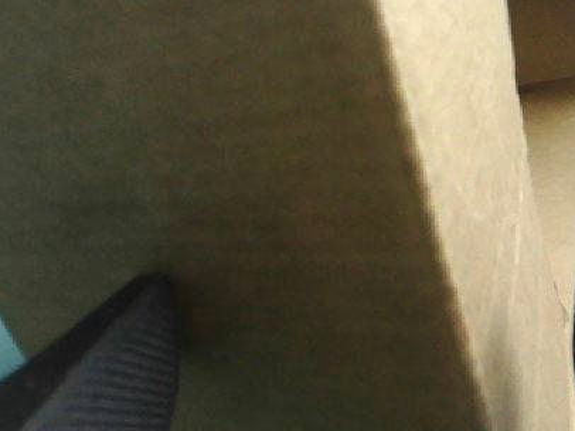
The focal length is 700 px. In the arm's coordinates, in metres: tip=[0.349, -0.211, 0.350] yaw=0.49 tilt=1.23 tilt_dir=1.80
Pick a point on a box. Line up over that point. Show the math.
Box: pixel (275, 114)
Spot straight below the gripper: (377, 319)
Offset right in the image ≈ -0.035 m
Offset up in the image ≈ 0.009 m
Image right, in the arm's axes = (cos(yaw), sin(yaw)) = (cos(0.49), sin(0.49)) = (0.882, 0.471)
Image up, in the arm's axes = (-sin(yaw), cos(yaw)) = (-0.471, 0.882)
Move = offset right * image right + offset up * image up = -0.035 * (0.882, 0.471) + 0.009 * (-0.471, 0.882) = (-0.035, -0.009) m
New position = tip + move = (0.349, -0.211) + (-0.035, -0.009) = (0.314, -0.220) m
Distance to move = sqrt((-0.035)^2 + (-0.009)^2) = 0.036 m
Lined up already (within 0.02 m)? 0.036 >= 0.02, so no
